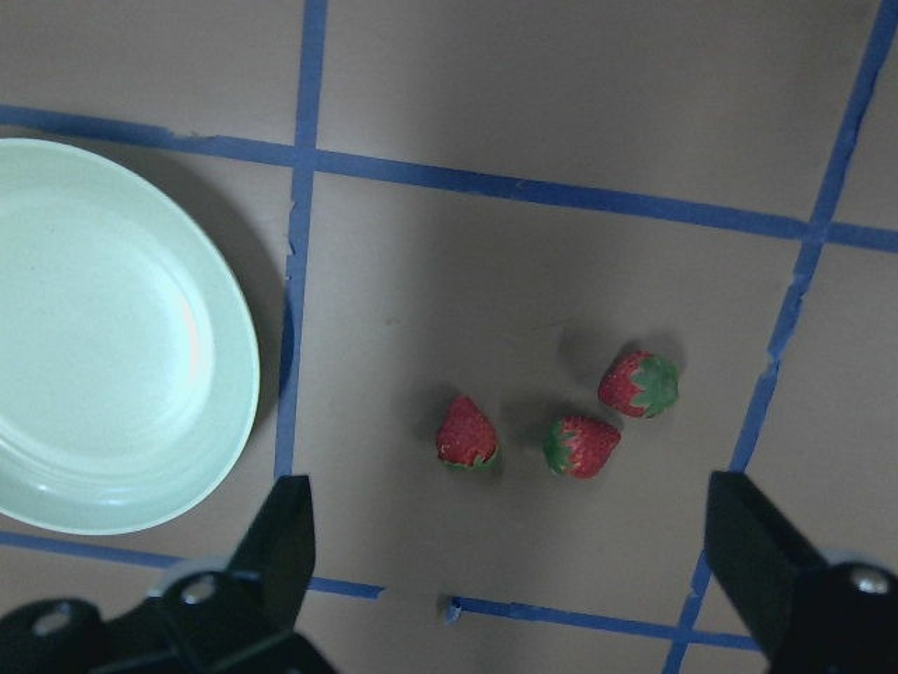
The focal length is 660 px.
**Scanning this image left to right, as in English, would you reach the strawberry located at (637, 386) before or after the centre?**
after

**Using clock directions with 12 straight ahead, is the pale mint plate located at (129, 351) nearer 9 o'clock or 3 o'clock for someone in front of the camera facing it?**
3 o'clock

